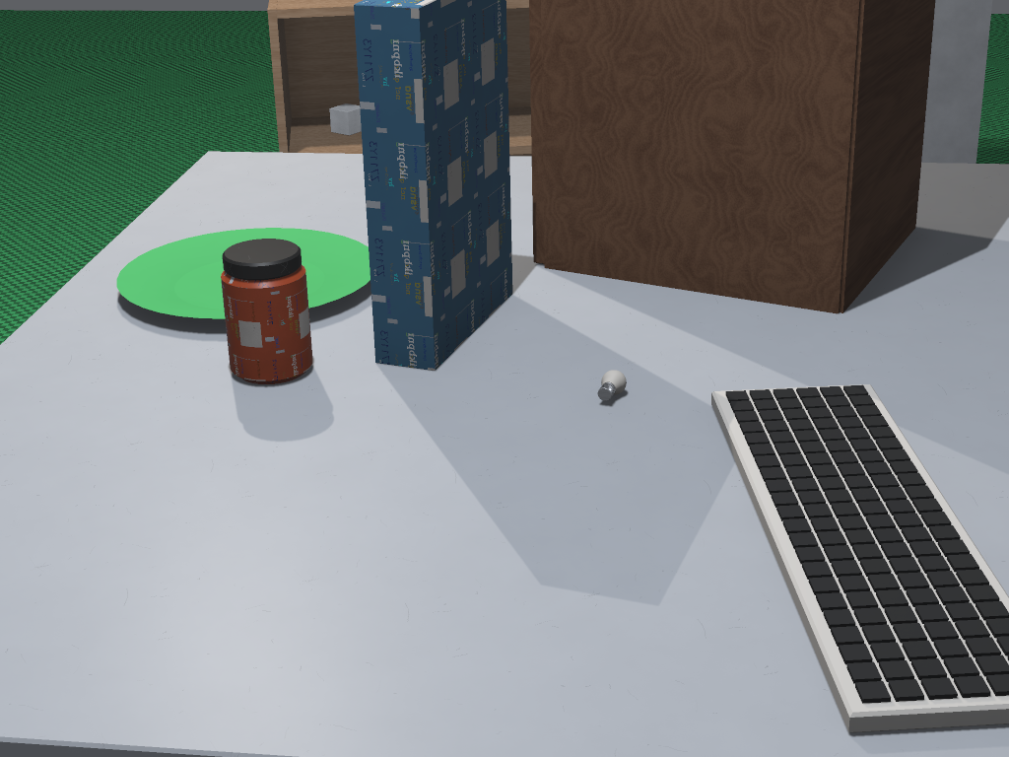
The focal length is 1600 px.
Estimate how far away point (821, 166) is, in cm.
141.5
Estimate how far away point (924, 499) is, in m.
1.104
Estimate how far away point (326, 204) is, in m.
1.793
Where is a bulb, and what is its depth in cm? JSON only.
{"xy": [612, 384], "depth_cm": 129.4}
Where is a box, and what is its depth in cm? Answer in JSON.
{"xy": [435, 172], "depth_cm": 130.9}
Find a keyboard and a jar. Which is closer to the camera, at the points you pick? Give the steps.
Keyboard: at (872, 559), depth ≈ 103.2 cm
Jar: at (266, 310), depth ≈ 131.4 cm
Comparison: 103.2 < 131.4
Closer: keyboard
